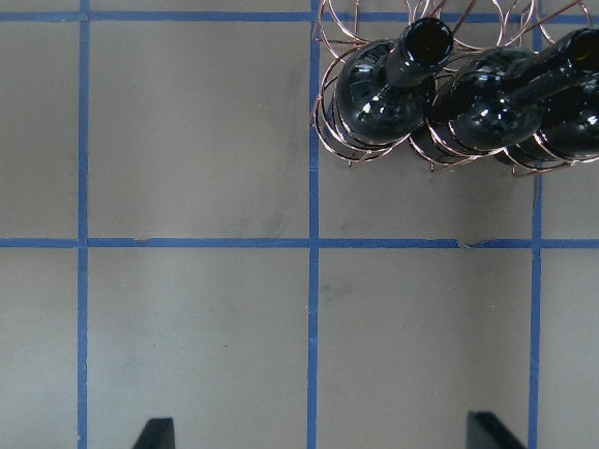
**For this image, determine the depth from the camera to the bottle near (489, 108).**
Approximately 0.337 m.

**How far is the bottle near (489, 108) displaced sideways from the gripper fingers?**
Right by 0.134 m.

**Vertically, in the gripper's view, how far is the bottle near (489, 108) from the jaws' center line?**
Up by 0.141 m.

